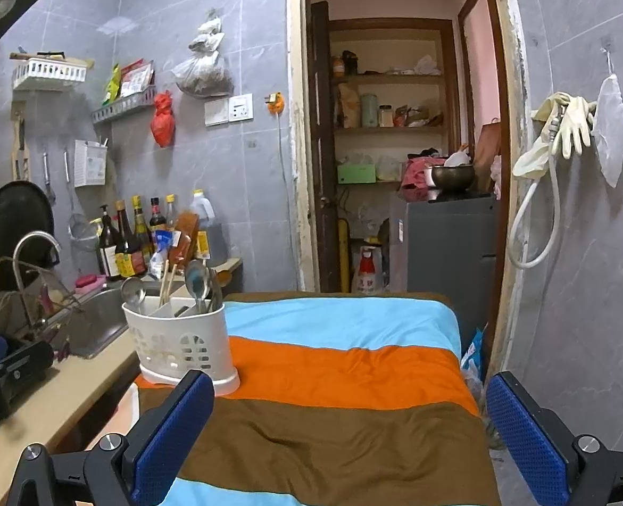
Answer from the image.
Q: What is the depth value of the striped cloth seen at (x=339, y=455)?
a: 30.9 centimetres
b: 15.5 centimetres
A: a
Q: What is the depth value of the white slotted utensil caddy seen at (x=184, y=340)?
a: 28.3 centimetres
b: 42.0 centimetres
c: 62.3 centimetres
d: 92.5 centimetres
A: b
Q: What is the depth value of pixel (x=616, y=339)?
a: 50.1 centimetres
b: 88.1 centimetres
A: a
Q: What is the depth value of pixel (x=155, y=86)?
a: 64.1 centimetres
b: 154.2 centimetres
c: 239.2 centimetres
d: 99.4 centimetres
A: d
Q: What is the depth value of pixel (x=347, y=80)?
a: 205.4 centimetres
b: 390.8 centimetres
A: a
